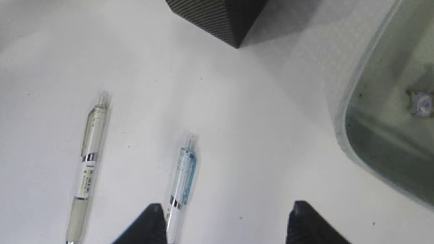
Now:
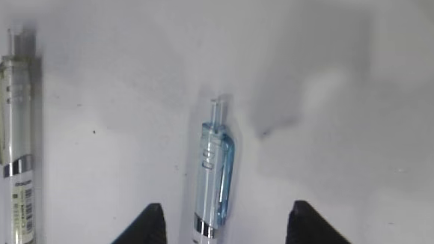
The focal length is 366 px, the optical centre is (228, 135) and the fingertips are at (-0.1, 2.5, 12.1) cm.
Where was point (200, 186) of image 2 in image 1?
[175, 179]
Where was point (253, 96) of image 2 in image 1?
[209, 136]
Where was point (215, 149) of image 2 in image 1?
[185, 160]
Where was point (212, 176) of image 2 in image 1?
[182, 174]
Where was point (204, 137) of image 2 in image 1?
[181, 154]
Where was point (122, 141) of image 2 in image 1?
[141, 152]
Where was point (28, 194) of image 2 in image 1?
[91, 172]
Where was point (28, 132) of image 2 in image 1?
[98, 142]
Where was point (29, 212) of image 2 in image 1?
[89, 182]
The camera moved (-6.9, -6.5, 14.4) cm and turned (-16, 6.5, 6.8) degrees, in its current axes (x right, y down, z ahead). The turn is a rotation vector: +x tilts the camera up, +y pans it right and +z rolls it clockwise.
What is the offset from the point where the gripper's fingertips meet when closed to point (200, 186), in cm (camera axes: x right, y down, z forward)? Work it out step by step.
In image 1: (175, 179)
Lens distortion: small
With the camera's turn undone = (175, 179) rotated by (16, -6.5, -6.8) degrees = (131, 85)
Parallax in y = 85 − 186 = -101 px
Pixels from centre = 85 − 135 = -50 px
Depth = (focal length × move down − pixels from centre × move ahead) ÷ parallax = (366 × (-6.5) − (-50) × 14.4) ÷ (-101) = (-2379 − (-720)) ÷ (-101) = -1659 ÷ (-101) = 16.4 cm
Right of the camera = (x − centre x) × depth ÷ focal length = (200 − 228) × 16.4 ÷ 366 = -1.3 cm
Down from the camera = (y − centre y) × depth ÷ focal length = (186 − 135) × 16.4 ÷ 366 = 2.3 cm
From the fingertips = (right, down, depth) − fingertips = (-1.3, 2.3, 16.4) − (-0.1, 2.5, 12.1) = (-1.2, -0.2, 4.3) cm
Between the fingers? no
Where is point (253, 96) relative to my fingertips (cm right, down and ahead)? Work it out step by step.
In image 1: (209, 136)
Lens distortion: small
With the camera's turn undone = (209, 136) rotated by (16, -6.5, -6.8) degrees = (159, 36)
Parallax in x = 159 − 253 = -94 px
Pixels from centre = 159 − 228 = -69 px
Depth = (focal length × move right − pixels from centre × move ahead) ÷ parallax = (366 × (-6.9) − (-69) × 14.4) ÷ (-94) = (-2525.4 − (-993.6)) ÷ (-94) = -1531.8 ÷ (-94) = 16.3 cm
Right of the camera = (x − centre x) × depth ÷ focal length = (253 − 228) × 16.3 ÷ 366 = 1.1 cm
Down from the camera = (y − centre y) × depth ÷ focal length = (96 − 135) × 16.3 ÷ 366 = -1.7 cm
From the fingertips = (right, down, depth) − fingertips = (1.1, -1.7, 16.3) − (-0.1, 2.5, 12.1) = (1.2, -4.2, 4.2) cm
Between the fingers? no
